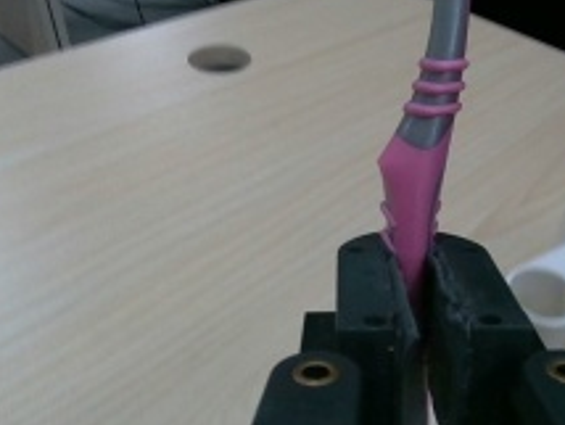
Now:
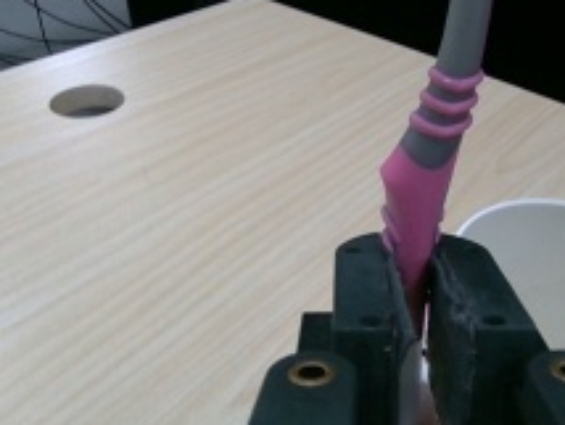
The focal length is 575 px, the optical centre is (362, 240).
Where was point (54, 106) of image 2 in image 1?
[191, 59]
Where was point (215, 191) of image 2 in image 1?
[335, 145]
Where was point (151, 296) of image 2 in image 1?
[289, 228]
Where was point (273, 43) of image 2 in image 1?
[378, 16]
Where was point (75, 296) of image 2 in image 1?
[227, 223]
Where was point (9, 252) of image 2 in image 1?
[170, 183]
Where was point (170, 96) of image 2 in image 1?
[290, 60]
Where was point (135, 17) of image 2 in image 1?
out of view
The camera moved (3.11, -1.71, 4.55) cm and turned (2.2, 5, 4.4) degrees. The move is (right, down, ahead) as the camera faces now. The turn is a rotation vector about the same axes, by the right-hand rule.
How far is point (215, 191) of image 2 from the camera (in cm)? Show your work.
Match in image 1: (335, 145)
Lens distortion: small
Corrected for the turn = (335, 145) rotated by (-2.2, -5, -4.4) degrees = (278, 171)
Disparity in x = 278 - 215 = 63 px
Pixels from centre = 278 - 362 = -84 px
Depth = (focal length * move right - pixels from centre * move ahead) / disparity = (575 * 3.11 - (-84) * 4.55) / 63 = (1788.25 - (-382.2)) / 63 = 2170.45 / 63 = 34.5 cm
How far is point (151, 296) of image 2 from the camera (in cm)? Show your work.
Match in image 1: (289, 228)
Lens distortion: small
Corrected for the turn = (289, 228) rotated by (-2.2, -5, -4.4) degrees = (237, 258)
Disparity in x = 237 - 151 = 86 px
Pixels from centre = 237 - 362 = -125 px
Depth = (focal length * move right - pixels from centre * move ahead) / disparity = (575 * 3.11 - (-125) * 4.55) / 86 = (1788.25 - (-568.75)) / 86 = 2357 / 86 = 27.4 cm
